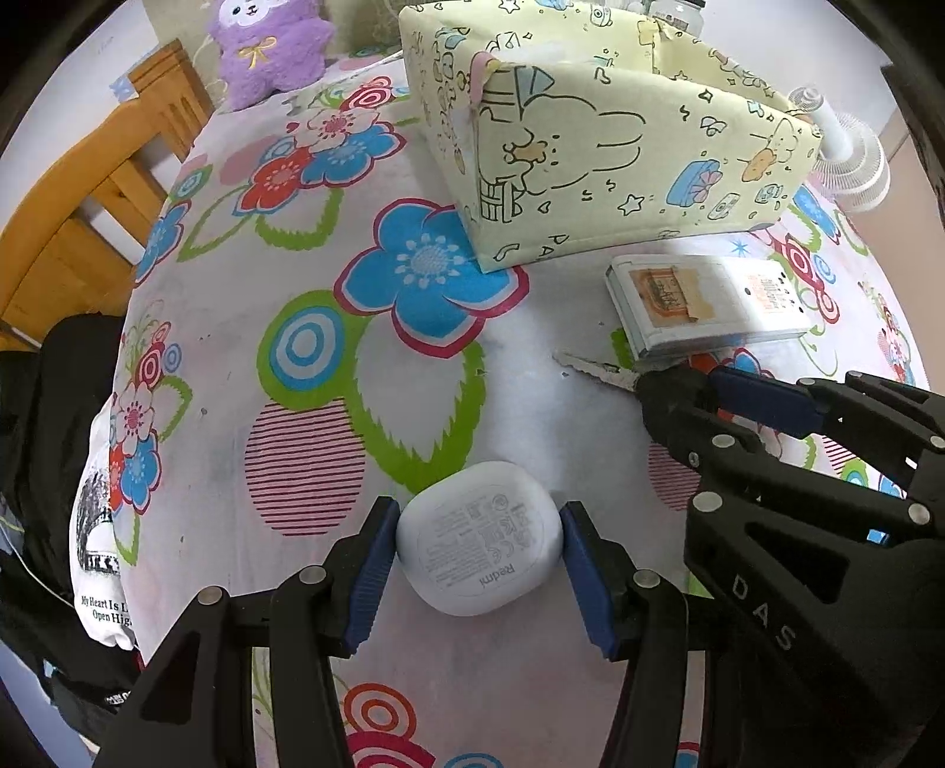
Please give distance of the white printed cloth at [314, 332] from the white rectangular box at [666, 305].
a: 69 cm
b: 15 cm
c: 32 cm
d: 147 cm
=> b: 15 cm
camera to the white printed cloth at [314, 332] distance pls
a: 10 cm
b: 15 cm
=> b: 15 cm
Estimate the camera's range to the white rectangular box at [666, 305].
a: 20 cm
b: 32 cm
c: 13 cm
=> c: 13 cm
